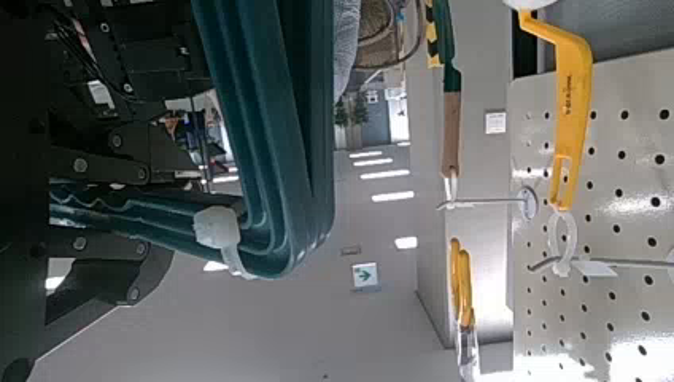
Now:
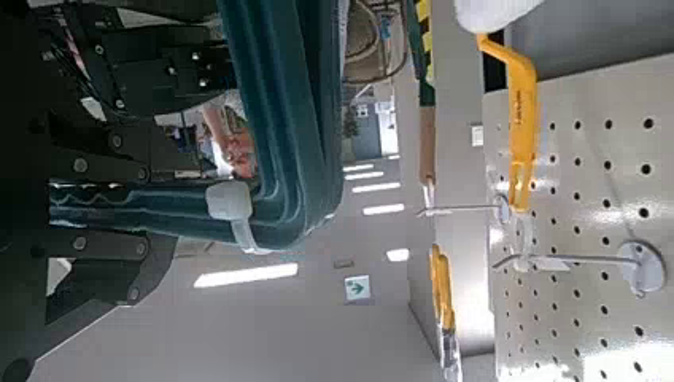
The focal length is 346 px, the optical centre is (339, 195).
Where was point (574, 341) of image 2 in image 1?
[606, 345]
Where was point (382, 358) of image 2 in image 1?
[388, 345]
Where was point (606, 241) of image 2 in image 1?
[652, 242]
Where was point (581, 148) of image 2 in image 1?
[627, 140]
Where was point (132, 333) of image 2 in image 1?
[143, 314]
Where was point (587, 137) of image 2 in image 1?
[635, 128]
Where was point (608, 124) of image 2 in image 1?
[663, 115]
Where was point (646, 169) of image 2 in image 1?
out of view
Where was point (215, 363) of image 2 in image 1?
[223, 346]
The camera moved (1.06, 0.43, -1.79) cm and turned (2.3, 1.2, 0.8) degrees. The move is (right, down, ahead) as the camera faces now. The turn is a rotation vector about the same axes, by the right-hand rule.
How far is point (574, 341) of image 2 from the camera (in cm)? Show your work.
In image 1: (606, 345)
Lens distortion: small
Without the rotation = (606, 345) rotated by (-2.3, -1.2, -0.8) degrees = (601, 356)
Disparity in x = 601 − 574 = 27 px
Pixels from centre = 601 − 339 = 262 px
Depth = (focal length × move right − pixels from centre × move ahead) / disparity = (346 × 1.06 − 262 × (-1.79)) / 27 = (366.76 − (-468.98)) / 27 = 835.74 / 27 = 31.0 cm
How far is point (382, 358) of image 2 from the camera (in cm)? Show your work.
In image 1: (388, 345)
Lens distortion: small
Without the rotation = (388, 345) rotated by (-2.3, -1.2, -0.8) degrees = (384, 361)
Disparity in y = 361 − 358 = 3 px, too small to triangulate
Depth ≈ 249.8 cm
